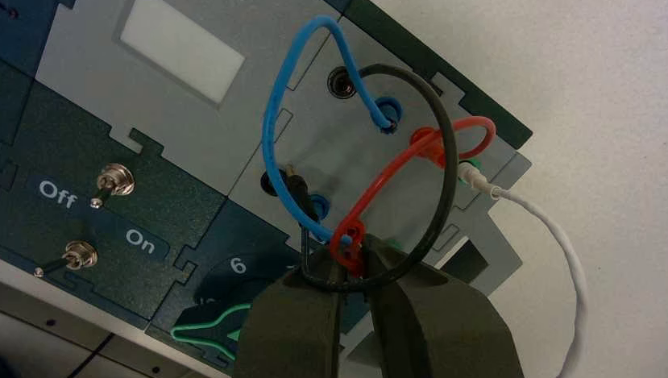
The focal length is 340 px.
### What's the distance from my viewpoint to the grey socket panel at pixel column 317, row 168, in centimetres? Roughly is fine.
16

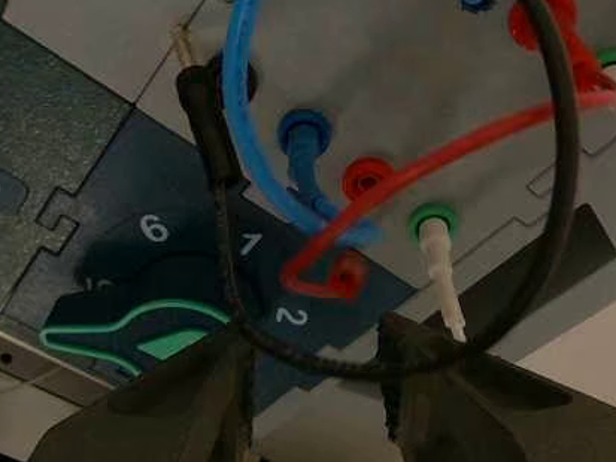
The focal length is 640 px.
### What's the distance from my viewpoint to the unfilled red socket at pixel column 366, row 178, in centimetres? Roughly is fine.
17

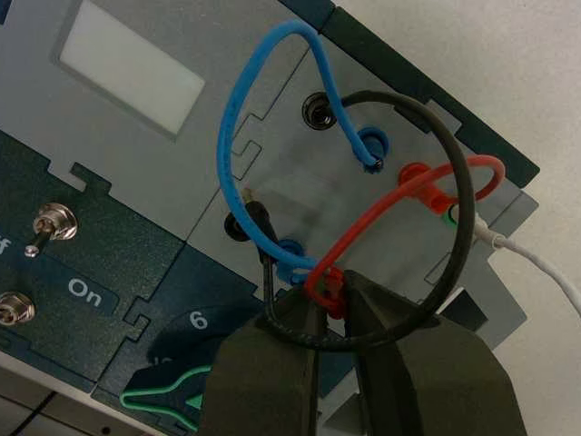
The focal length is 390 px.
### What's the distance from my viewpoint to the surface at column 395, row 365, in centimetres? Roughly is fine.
8

